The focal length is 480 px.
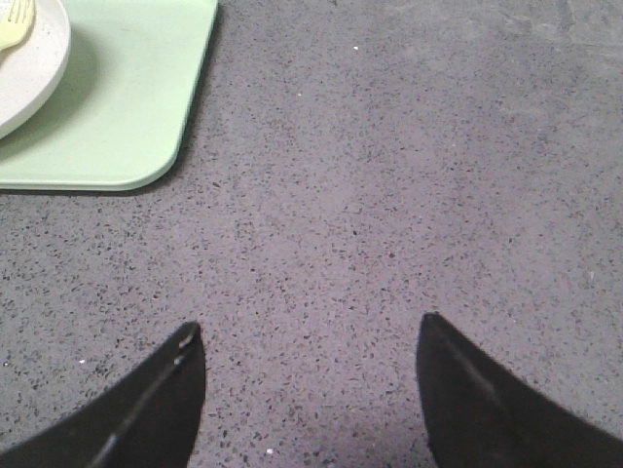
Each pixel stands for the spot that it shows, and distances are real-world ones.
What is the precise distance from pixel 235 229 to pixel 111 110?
0.153 m

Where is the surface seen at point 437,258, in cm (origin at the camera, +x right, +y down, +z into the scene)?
(7.7, 2.1, 28.5)

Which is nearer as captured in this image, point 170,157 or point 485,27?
point 170,157

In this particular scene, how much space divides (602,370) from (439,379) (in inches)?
7.64

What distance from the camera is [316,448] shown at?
0.220 meters

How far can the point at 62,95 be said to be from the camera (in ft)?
1.239

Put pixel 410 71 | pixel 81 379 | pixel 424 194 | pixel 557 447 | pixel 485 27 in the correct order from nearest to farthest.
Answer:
1. pixel 557 447
2. pixel 81 379
3. pixel 424 194
4. pixel 410 71
5. pixel 485 27

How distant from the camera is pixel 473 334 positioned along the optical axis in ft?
0.836

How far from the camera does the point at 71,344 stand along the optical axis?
9.89 inches

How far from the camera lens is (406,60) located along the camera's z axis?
16.27 inches

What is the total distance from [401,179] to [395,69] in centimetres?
12.8

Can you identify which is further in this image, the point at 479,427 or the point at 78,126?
the point at 78,126

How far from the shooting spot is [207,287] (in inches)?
10.74

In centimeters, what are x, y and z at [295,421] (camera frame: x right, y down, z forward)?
(-0.6, 9.4, 22.7)

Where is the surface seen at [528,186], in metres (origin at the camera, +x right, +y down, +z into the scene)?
(0.146, -0.024, 0.322)

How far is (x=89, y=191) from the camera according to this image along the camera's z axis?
1.042ft

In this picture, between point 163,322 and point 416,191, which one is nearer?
point 163,322

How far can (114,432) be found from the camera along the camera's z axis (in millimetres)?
70

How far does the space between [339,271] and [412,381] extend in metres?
0.073

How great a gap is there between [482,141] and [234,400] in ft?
0.808

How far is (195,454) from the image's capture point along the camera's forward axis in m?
0.218

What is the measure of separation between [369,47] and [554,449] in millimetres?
408

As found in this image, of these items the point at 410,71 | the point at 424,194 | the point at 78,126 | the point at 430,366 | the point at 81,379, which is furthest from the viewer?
the point at 410,71
